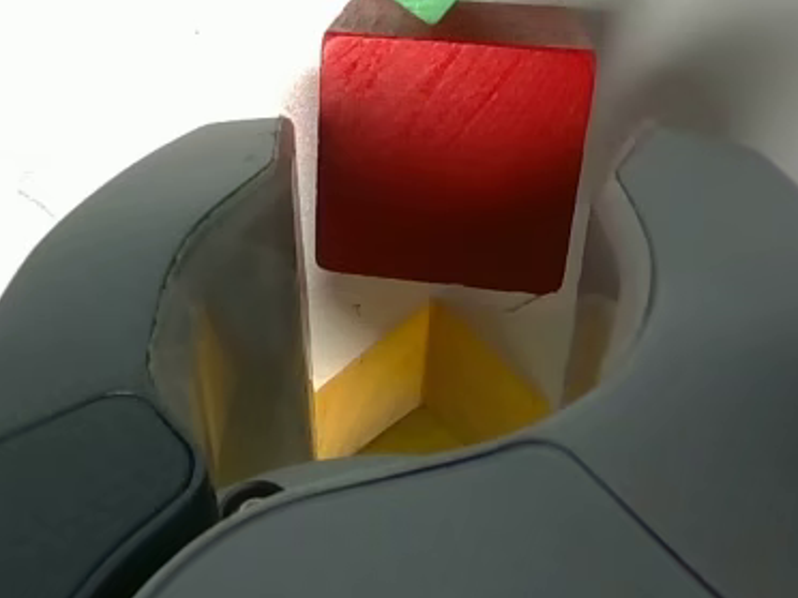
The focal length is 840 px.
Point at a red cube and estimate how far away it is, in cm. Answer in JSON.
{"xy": [451, 138], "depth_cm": 12.2}
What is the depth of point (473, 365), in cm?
18.2
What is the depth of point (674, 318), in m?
0.074
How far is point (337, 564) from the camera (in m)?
0.057
